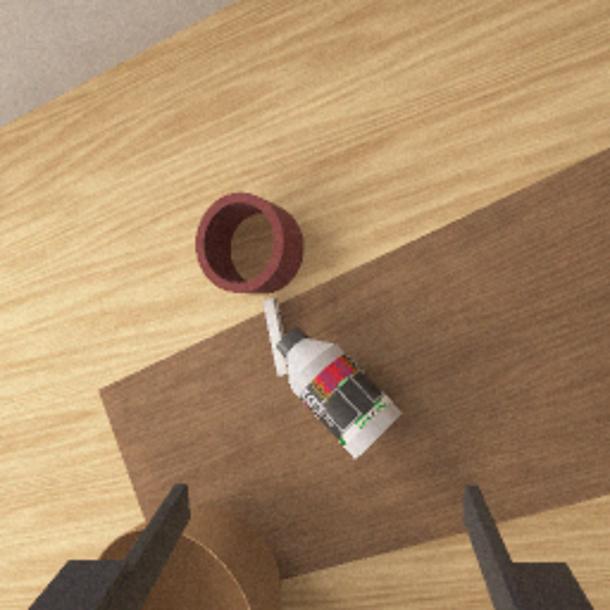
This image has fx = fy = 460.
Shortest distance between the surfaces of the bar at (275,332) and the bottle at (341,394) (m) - 0.013 m
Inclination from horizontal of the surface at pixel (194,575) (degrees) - 0 degrees
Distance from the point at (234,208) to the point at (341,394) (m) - 0.212 m
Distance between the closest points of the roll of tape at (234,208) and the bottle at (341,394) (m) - 0.049 m
